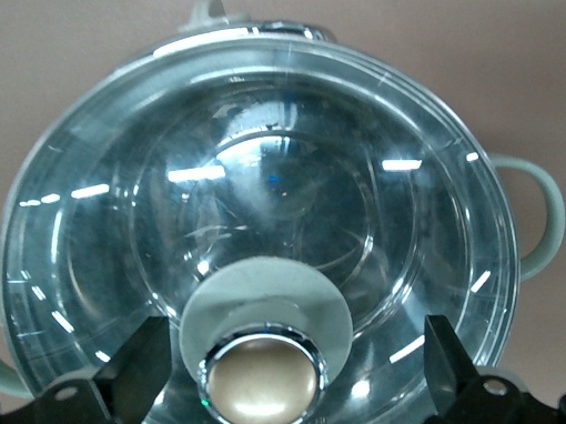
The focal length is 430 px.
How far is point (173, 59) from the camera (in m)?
0.173
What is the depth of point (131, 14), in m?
0.291
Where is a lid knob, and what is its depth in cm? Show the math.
Position in the image: (261, 380)
Edge pixels: (208, 379), (319, 379)
Size in the image = 319 - 208 = 111 px
Physical size ≈ 3.7 cm
Depth = focal length · physical size / size in the image = 430 · 3.7 / 111 = 14.3 cm
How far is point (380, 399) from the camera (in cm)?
20.2
